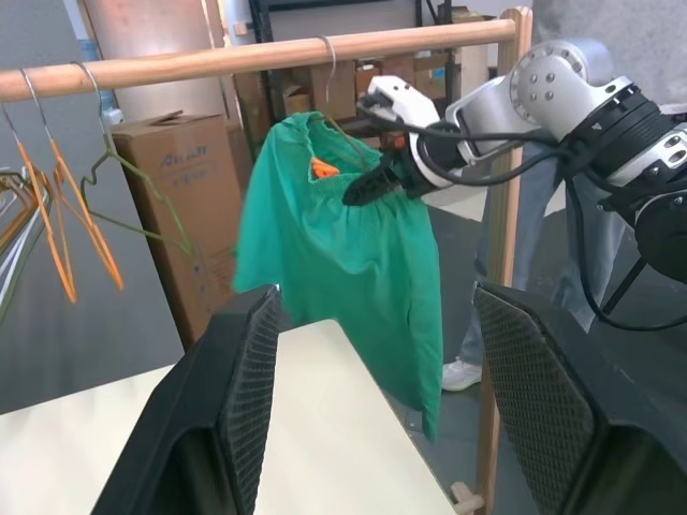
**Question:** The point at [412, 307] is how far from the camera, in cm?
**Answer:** 48.0 cm

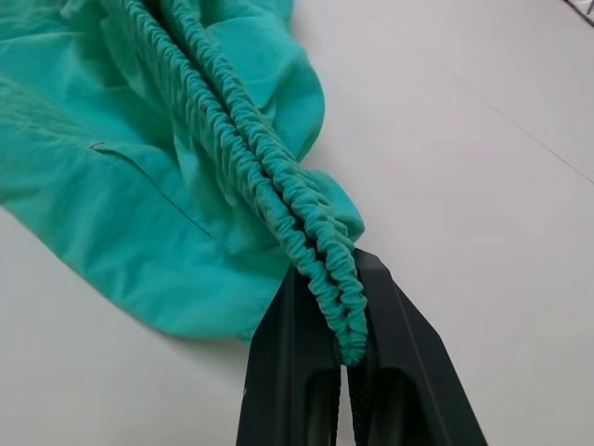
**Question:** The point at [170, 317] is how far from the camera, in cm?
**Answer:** 14.1 cm

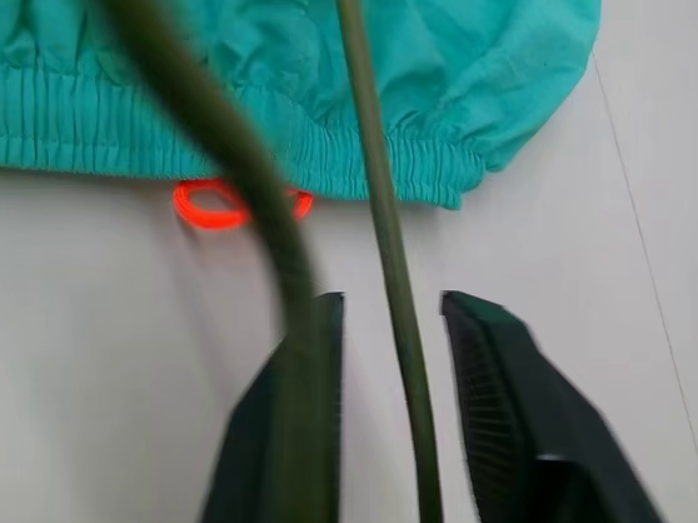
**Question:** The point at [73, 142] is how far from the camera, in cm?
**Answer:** 12.1 cm

